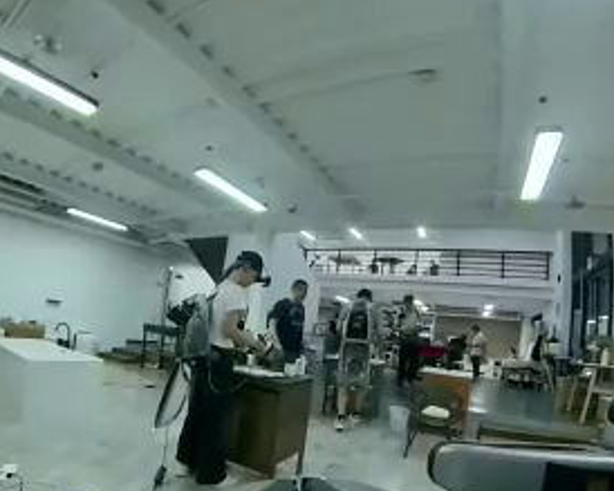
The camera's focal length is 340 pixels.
distance camera to the surface at (x=261, y=243) (metres): 5.00
the surface at (x=191, y=66) observed depth (metres): 2.30
range to the surface at (x=193, y=471) (metres): 1.95
the surface at (x=292, y=373) distance from the surface at (x=261, y=243) (metres): 2.94
nearer of the surface at (x=12, y=193) and the surface at (x=292, y=373): surface at (x=292, y=373)
depth of the surface at (x=375, y=23) (metres): 2.06
the surface at (x=581, y=326) depth value (metres): 4.60
